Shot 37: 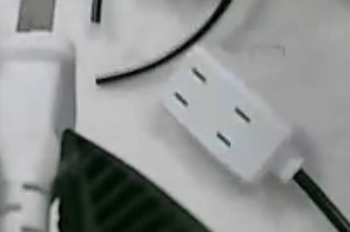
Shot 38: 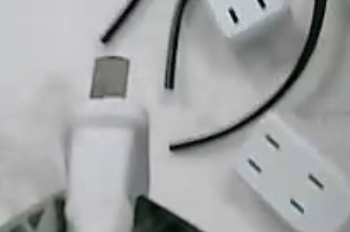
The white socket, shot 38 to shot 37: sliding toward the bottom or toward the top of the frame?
toward the top
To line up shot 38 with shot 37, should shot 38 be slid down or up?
up
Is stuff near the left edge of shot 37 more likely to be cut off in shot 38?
no
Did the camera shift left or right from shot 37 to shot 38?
left
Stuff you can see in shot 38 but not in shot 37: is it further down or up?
up
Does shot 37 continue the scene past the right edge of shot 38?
yes
